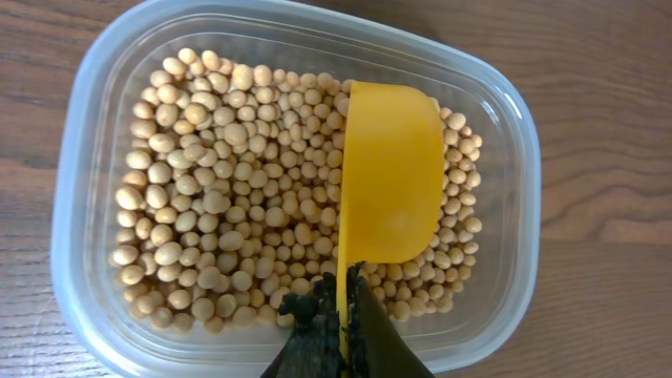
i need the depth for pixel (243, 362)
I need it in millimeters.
About 104 mm.
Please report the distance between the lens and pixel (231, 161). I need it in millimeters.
It's about 118 mm away.
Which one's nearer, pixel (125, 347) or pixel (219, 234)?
The closer one is pixel (125, 347).
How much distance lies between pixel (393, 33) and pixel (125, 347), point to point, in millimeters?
Somewhere around 126 mm.
